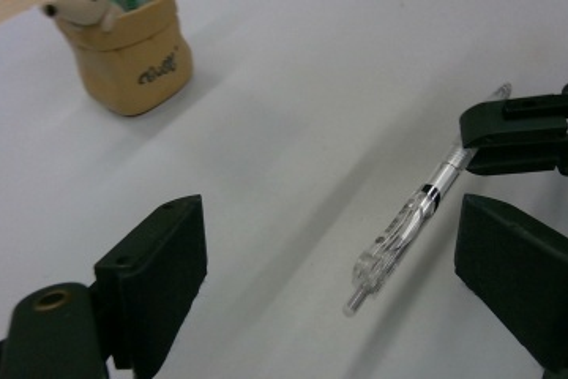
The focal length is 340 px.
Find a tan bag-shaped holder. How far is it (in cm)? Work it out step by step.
Pixel: (136, 59)
Endpoints: (80, 71), (188, 48)
Size in pixels = sqrt((188 - 80)^2 + (71 - 48)^2) = 110 px
Physical size: about 7.7 cm
Depth = focal length * physical size / size in pixels = 340 * 7.7 / 110 = 23.8 cm
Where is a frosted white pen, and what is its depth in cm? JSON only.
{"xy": [458, 155], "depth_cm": 16.3}
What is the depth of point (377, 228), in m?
0.23
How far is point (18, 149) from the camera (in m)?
0.25
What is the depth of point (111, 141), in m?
0.26
